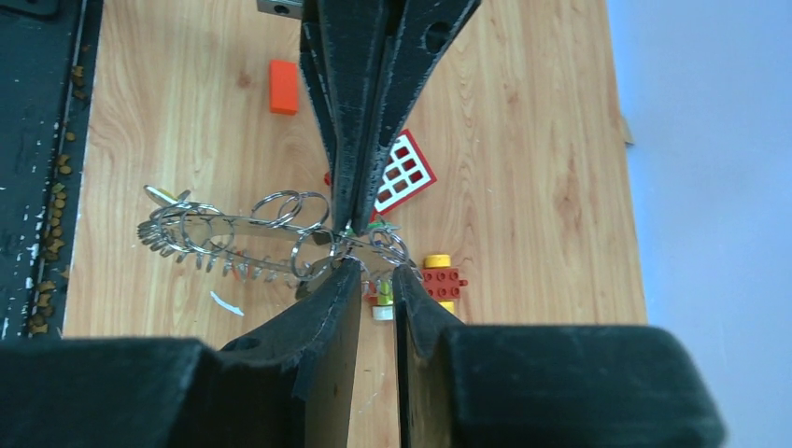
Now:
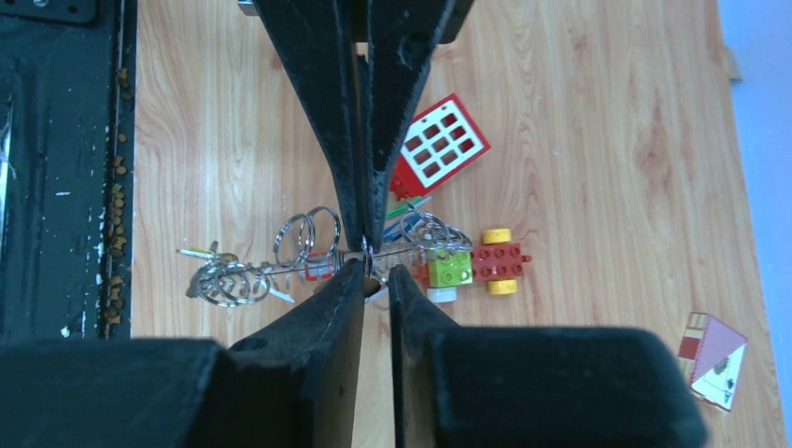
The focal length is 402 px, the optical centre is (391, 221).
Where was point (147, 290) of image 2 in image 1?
[85, 297]
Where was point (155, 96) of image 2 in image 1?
[114, 98]
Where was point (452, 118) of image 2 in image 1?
[405, 150]
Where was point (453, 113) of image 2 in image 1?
[406, 146]
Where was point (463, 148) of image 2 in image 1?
[413, 179]
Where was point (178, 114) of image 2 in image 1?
[138, 119]
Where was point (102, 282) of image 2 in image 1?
[32, 286]
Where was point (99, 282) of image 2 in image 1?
[29, 286]
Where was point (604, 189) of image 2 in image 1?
[528, 226]
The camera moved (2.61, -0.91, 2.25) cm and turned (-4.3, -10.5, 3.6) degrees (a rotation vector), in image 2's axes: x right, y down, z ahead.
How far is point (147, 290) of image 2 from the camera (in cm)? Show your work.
Match in image 1: (85, 297)
Lens distortion: small
With the camera's turn undone = (85, 297) rotated by (4.3, 10.5, -3.6) degrees = (194, 274)
Shift in x = 194 − 147 = 47 px
Pixels from centre = 194 − 391 = -197 px
Depth = (focal length × move right − pixels from centre × move ahead) ÷ shift = (402 × 2.61 − (-197) × 2.25) ÷ 47 = (1049.22 − (-443.25)) ÷ 47 = 1492.47 ÷ 47 = 31.8 cm
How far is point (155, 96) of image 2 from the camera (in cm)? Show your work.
Match in image 1: (114, 98)
Lens distortion: small
With the camera's turn undone = (114, 98) rotated by (4.3, 10.5, -3.6) degrees = (199, 93)
Shift in x = 199 − 155 = 44 px
Pixels from centre = 199 − 391 = -192 px
Depth = (focal length × move right − pixels from centre × move ahead) ÷ shift = (402 × 2.61 − (-192) × 2.25) ÷ 44 = (1049.22 − (-432)) ÷ 44 = 1481.22 ÷ 44 = 33.7 cm
